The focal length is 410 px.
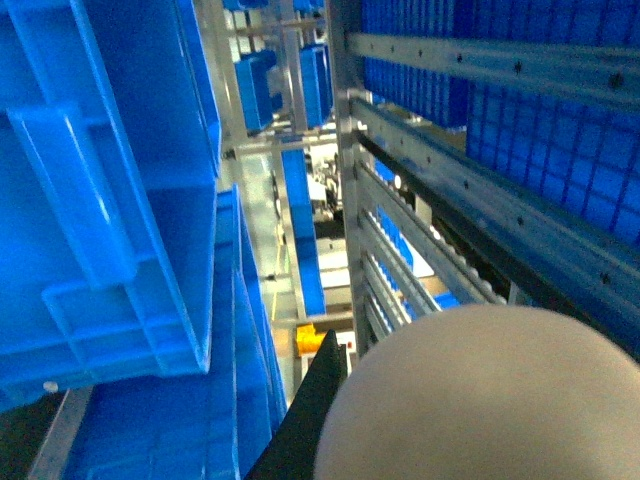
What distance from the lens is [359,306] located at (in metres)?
1.221

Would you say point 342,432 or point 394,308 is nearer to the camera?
point 342,432

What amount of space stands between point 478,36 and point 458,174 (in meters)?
0.192

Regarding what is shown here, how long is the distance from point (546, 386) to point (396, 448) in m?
0.027

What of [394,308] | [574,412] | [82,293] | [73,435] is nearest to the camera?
[574,412]

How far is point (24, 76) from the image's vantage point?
18.7 centimetres

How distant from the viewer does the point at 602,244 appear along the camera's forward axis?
1.135 feet

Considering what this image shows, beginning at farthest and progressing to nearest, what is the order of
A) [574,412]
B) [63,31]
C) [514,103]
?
[514,103] → [63,31] → [574,412]

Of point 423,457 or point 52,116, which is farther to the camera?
point 52,116

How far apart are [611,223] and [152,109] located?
23.03 inches

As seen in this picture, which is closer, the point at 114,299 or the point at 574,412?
the point at 574,412

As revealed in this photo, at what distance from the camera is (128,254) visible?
0.748 feet

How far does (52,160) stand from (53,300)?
0.094m

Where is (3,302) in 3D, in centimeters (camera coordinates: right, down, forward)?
(-19.6, 3.0, 24.1)

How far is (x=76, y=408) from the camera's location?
1.206 feet

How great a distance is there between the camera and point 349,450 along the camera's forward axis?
0.243 ft

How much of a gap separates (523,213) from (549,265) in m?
0.064

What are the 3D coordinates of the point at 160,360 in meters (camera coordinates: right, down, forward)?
(-0.118, 0.076, 0.280)

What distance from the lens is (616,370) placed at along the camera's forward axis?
70mm

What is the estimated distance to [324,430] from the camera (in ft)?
0.275

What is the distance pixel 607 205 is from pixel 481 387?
0.357 meters

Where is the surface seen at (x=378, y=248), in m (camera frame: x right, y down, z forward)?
(0.122, -0.008, 1.024)

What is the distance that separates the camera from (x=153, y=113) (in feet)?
1.931
